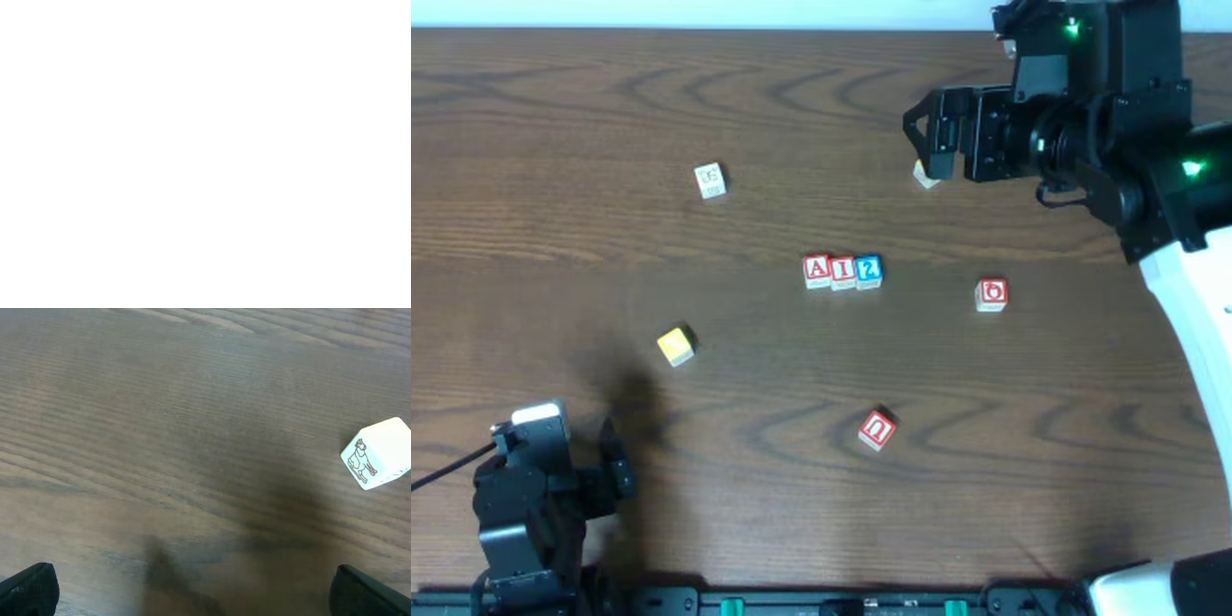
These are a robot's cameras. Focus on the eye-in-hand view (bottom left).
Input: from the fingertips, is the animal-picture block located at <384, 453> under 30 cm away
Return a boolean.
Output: True
